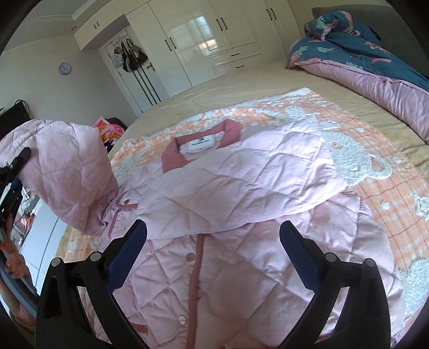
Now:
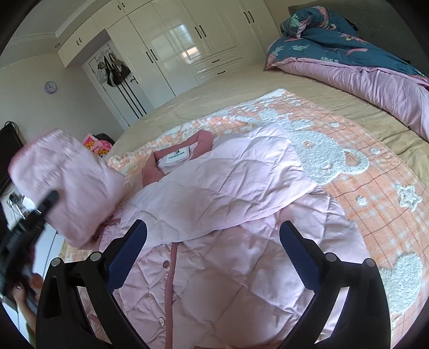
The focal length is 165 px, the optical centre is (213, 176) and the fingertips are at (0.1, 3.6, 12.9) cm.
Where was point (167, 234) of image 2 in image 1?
[194, 224]
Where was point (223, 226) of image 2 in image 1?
[259, 219]
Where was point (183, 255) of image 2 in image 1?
[212, 248]
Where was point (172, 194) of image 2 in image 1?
[201, 182]
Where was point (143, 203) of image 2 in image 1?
[166, 189]
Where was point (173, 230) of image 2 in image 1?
[202, 220]
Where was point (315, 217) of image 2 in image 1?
[349, 215]
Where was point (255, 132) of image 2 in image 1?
[289, 126]
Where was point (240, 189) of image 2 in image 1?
[277, 181]
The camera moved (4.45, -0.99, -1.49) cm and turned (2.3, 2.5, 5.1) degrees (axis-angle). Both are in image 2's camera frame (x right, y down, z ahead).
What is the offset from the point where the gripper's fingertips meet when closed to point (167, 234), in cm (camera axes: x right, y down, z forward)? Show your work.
Same point in image 1: (194, 224)
Lens distortion: too large to triangulate
Depth: about 24.4 cm
Right of the camera: about -7.3 cm
Down from the camera: about 9.2 cm
From the fingertips = (right, down, depth) - fingertips = (-7.3, 9.2, 24.4) - (0.1, 3.6, 12.9) = (-7.4, 5.6, 11.5) cm
Would closing now pinch that exact spot? no
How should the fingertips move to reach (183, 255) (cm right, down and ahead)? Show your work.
Same point in image 1: (212, 248)
Lens distortion: too large to triangulate
Depth: about 23.5 cm
Right of the camera: about -4.8 cm
Down from the camera: about 12.4 cm
From the fingertips = (right, down, depth) - fingertips = (-4.8, 12.4, 23.5) - (0.1, 3.6, 12.9) = (-4.9, 8.8, 10.6) cm
Would closing now pinch that exact spot? no
